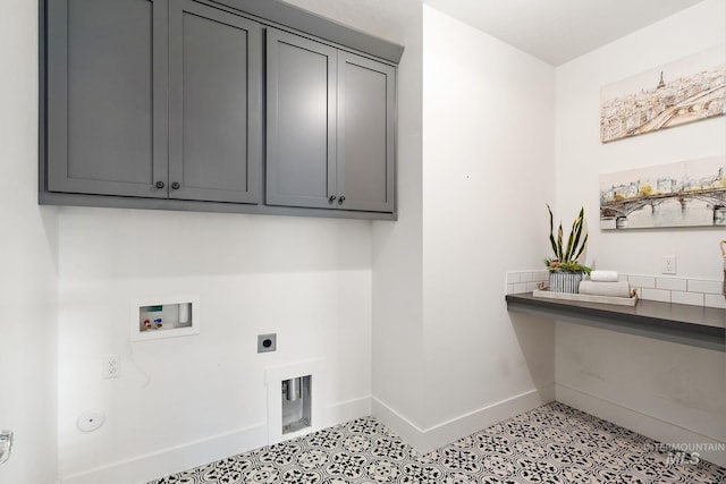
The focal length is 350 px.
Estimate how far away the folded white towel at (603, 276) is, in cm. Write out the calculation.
Opposite edges: (589, 275), (618, 276)
True size ≈ 16.7 cm
Size in the image = √((618 − 589)² + (276 − 275)²) = 29 px
Depth = focal length × true size / size in the image = 350 × 16.7 / 29 = 201.6 cm
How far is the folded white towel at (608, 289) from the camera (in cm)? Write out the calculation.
Opposite edges: (579, 285), (632, 290)
True size ≈ 29.9 cm
Size in the image = √((632 − 579)² + (290 − 285)²) = 53 px
Depth = focal length × true size / size in the image = 350 × 29.9 / 53 = 197.5 cm
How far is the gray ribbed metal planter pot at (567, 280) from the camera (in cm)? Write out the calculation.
Opposite edges: (548, 277), (582, 279)
True size ≈ 21.0 cm
Size in the image = √((582 − 548)² + (279 − 277)²) = 34 px
Depth = focal length × true size / size in the image = 350 × 21.0 / 34 = 216.2 cm
